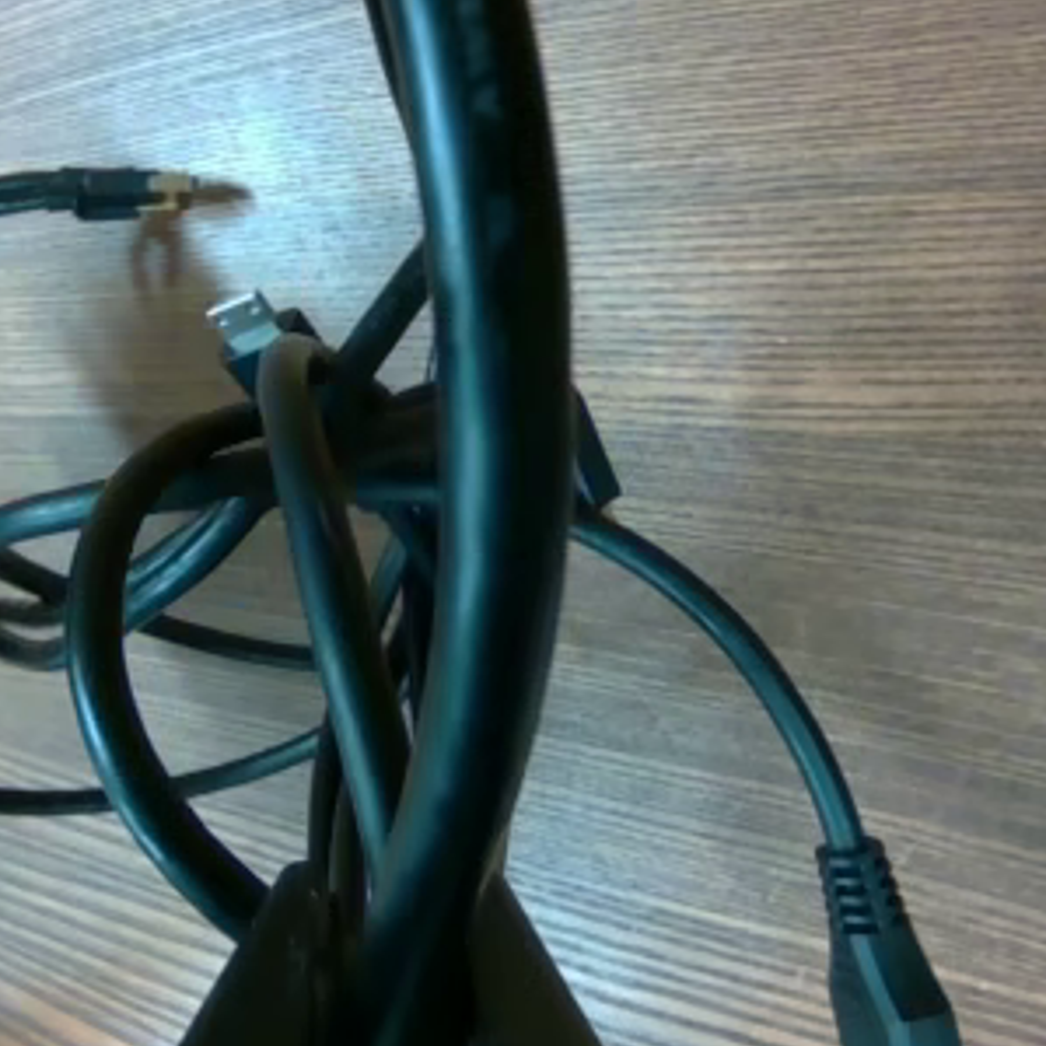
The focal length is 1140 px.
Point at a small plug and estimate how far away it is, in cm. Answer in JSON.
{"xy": [120, 194], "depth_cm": 34.1}
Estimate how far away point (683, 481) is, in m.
0.270
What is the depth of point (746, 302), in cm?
25.9
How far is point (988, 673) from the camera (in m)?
0.238
